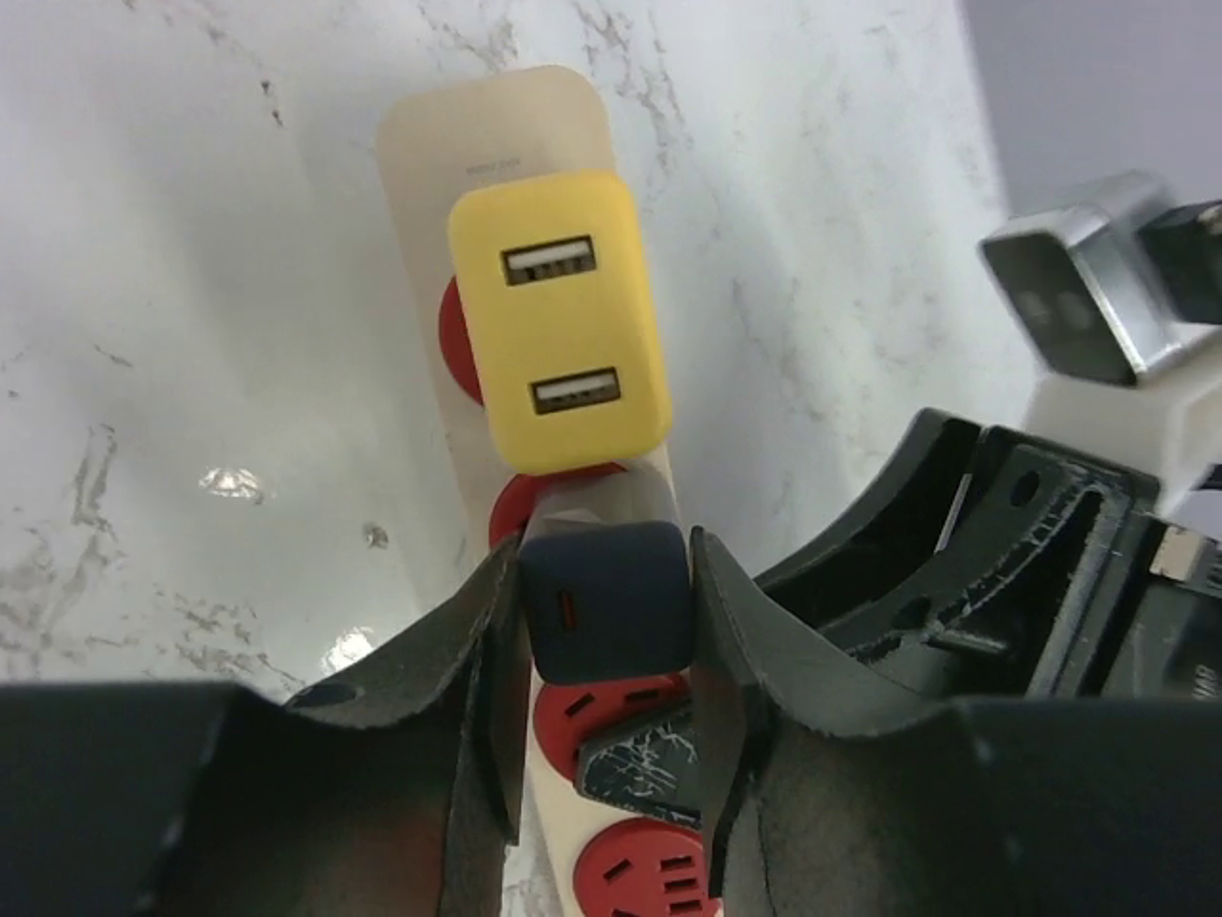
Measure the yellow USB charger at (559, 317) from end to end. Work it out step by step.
Physical size ≈ 4.5 cm
Edges: (533, 178), (587, 465)
Size in pixels = √((587 − 533)² + (465 − 178)²) = 292 px
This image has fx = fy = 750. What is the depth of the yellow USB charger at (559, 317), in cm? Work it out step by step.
Distance = focal length × physical size ÷ size in pixels = 750 × 4.5 ÷ 292 = 11.6 cm
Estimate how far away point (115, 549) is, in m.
0.14
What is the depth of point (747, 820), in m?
0.08
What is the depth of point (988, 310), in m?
0.36
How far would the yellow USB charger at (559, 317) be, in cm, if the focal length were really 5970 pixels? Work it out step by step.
Distance = focal length × physical size ÷ size in pixels = 5970 × 4.5 ÷ 292 = 92.0 cm
